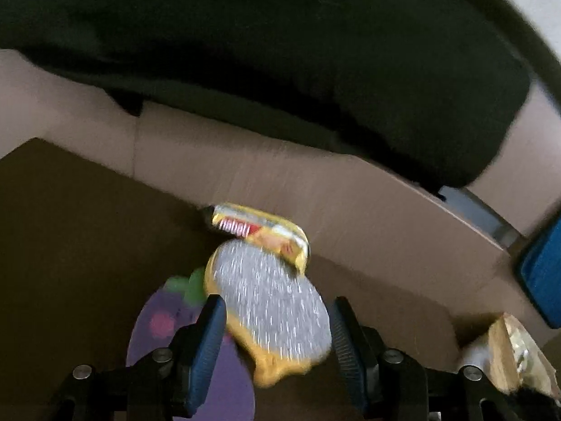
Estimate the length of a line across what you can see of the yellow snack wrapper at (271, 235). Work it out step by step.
True size: about 8.5 cm
Endpoints: (214, 206), (309, 255)
Apparent size = sqrt((309 - 214)^2 + (255 - 206)^2) = 107 px
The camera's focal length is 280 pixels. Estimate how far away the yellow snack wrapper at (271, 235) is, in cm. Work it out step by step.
Distance from the camera = focal length * true size / apparent size = 280 * 8.5 / 107 = 22.2 cm
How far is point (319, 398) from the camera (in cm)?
17.6
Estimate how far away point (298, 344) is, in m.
0.168
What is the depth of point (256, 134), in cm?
22.1
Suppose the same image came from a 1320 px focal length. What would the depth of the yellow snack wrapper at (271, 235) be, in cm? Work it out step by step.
Distance from the camera = focal length * true size / apparent size = 1320 * 8.5 / 107 = 104.9 cm
